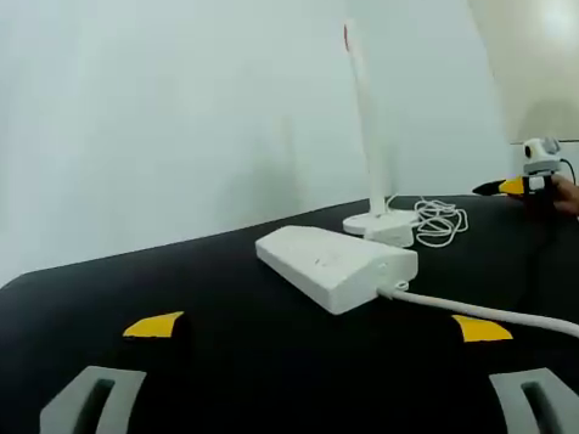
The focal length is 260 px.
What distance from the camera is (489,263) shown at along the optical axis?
0.198 metres

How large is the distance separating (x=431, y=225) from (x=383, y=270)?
9.37 inches

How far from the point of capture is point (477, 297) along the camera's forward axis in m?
0.152

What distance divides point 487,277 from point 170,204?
59.0 centimetres

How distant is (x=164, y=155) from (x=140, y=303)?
0.398m

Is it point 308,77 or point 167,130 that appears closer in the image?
point 167,130

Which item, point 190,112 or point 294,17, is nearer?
point 190,112

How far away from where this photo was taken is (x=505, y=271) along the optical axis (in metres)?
0.171

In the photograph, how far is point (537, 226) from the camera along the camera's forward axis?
241mm

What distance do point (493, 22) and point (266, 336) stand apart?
36.10 inches

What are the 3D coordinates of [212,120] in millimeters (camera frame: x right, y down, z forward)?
(-197, -233, 589)

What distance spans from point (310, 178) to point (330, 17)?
65.8 cm

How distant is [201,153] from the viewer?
583 mm

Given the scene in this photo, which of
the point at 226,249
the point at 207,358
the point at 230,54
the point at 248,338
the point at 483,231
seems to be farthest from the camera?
the point at 230,54

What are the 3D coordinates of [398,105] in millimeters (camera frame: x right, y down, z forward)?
(367, -384, 766)

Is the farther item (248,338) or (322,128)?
(322,128)

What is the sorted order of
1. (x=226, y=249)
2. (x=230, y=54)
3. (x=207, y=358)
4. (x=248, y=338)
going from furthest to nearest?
(x=230, y=54) → (x=226, y=249) → (x=248, y=338) → (x=207, y=358)

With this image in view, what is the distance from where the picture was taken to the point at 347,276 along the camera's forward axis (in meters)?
0.186

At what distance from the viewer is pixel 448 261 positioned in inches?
9.16

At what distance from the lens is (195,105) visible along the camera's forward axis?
562mm

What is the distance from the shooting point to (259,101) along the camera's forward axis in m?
0.655

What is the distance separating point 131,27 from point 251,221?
0.626 metres

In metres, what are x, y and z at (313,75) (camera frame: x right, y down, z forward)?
(0.067, -0.456, 0.744)
